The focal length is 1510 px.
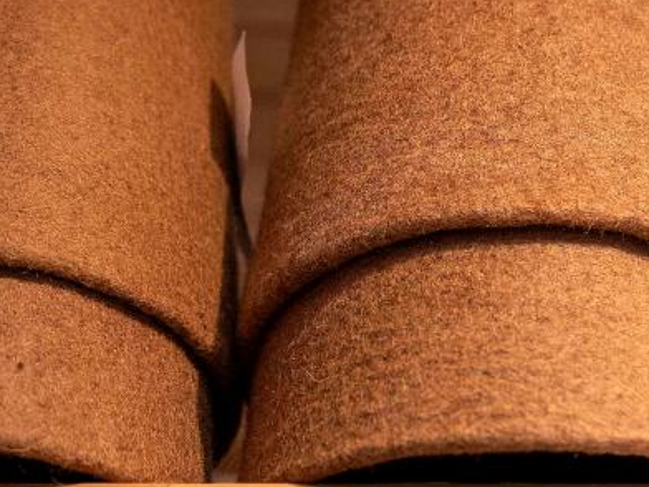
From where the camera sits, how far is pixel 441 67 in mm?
654

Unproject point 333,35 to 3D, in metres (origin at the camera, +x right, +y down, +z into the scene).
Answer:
(0.00, -0.10, 0.72)

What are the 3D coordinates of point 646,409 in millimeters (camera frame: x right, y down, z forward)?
(123, 64, 572)

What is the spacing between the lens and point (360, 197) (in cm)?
63

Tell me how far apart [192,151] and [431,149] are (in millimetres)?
159

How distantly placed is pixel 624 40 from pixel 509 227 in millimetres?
108

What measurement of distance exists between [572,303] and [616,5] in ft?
0.51

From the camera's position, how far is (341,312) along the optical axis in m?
0.63

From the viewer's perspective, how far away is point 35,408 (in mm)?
620

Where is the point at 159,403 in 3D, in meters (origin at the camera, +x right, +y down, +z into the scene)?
(-0.07, 0.07, 0.68)

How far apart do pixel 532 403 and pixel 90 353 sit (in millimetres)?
192

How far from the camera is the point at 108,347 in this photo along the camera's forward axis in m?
0.66

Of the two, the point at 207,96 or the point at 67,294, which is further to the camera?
the point at 207,96

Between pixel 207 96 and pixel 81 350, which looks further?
pixel 207 96

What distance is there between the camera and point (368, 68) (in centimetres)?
68

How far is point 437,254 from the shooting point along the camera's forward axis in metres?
0.62

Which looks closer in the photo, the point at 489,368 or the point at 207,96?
the point at 489,368

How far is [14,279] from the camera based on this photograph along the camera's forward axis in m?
0.64

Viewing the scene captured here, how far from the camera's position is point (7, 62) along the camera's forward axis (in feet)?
2.25

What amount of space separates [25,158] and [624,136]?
0.25m

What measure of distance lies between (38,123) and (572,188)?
0.77 ft
